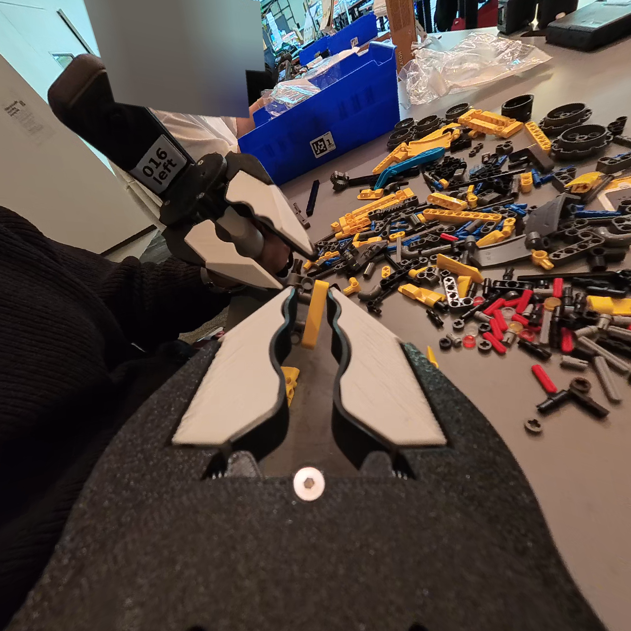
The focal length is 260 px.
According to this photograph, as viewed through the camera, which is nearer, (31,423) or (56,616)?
(56,616)

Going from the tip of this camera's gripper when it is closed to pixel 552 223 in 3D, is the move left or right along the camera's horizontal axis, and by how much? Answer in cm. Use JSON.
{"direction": "right", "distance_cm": 16.5}

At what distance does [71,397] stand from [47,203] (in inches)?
166.08

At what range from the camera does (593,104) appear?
0.915 feet

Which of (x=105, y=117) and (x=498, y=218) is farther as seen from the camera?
(x=498, y=218)

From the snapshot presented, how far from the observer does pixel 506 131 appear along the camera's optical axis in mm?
300

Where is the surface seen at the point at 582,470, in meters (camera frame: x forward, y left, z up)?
(0.118, -0.119, -0.069)

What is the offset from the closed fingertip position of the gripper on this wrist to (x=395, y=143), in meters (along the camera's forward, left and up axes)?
(0.253, -0.122, 0.249)

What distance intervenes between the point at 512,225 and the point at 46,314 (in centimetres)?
40.0

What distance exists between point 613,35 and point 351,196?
37.9cm

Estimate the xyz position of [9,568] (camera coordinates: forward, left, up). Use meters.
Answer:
(0.159, 0.184, -0.152)

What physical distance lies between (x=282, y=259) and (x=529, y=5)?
2.362 ft

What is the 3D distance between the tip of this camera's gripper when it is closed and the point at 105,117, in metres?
0.171

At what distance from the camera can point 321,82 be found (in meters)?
0.560

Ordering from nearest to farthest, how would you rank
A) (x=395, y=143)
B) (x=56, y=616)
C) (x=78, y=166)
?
(x=56, y=616) < (x=395, y=143) < (x=78, y=166)

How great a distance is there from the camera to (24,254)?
0.242 m

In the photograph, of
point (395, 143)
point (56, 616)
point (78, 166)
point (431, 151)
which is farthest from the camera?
point (78, 166)

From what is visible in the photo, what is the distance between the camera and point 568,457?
123 millimetres

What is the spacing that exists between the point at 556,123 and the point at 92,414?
526 millimetres

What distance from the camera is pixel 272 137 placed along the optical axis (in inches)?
18.10

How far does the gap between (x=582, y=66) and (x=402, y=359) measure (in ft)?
1.697

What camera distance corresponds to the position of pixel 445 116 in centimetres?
38.2

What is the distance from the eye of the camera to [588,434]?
125mm

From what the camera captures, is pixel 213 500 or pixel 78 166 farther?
pixel 78 166

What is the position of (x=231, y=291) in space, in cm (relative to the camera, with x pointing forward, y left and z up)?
(33.1, 10.4, 3.0)

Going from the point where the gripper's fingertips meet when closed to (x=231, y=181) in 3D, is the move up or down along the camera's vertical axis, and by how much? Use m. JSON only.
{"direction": "up", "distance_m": 0.087}

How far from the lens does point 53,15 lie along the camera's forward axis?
125.60 inches
